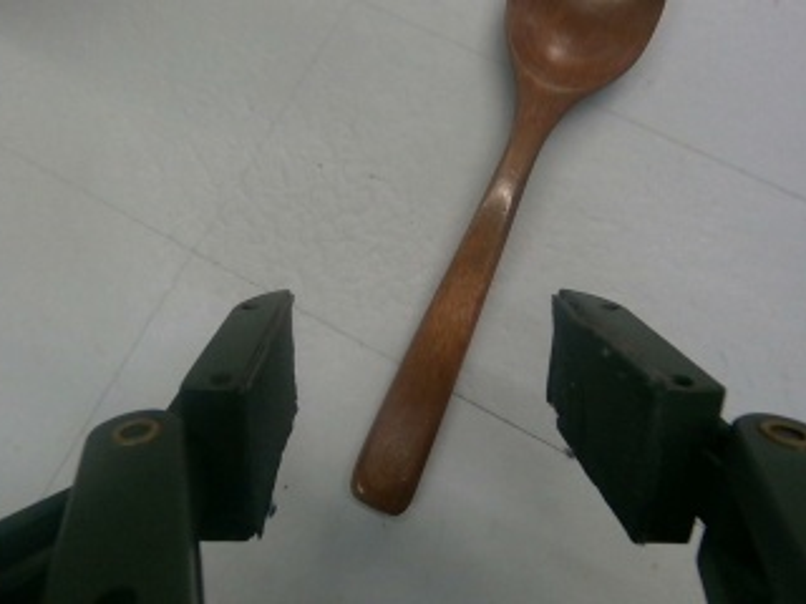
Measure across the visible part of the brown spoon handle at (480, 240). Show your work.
Actual size ≈ 11.7 cm
Opposite edges: (373, 507), (540, 94)
Size in pixels = √((540 - 373)² + (507 - 94)²) = 445 px
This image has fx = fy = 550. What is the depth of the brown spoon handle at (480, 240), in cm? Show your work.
Distance = focal length · actual size / size in pixels = 550 · 11.7 / 445 = 14.5 cm
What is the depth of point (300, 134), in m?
0.16
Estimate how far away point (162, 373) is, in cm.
14.8
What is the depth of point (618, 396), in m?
0.08
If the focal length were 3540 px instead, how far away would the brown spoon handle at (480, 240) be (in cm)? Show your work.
Distance = focal length · actual size / size in pixels = 3540 · 11.7 / 445 = 93.1 cm
